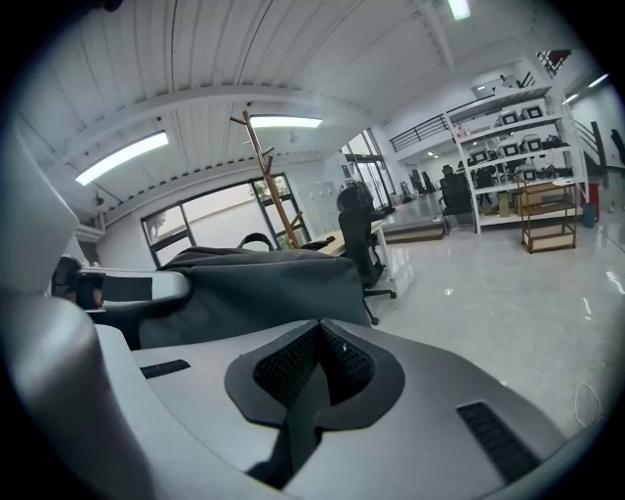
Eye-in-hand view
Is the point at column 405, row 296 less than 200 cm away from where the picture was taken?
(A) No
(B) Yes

B

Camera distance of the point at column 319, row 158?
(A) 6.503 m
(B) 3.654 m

B

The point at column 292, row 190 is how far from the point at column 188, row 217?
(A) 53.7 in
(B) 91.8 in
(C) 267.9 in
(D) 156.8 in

B

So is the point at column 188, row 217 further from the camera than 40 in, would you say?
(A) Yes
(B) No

A

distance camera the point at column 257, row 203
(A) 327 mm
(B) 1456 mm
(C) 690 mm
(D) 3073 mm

D

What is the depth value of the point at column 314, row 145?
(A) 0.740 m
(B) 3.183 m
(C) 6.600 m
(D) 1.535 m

B

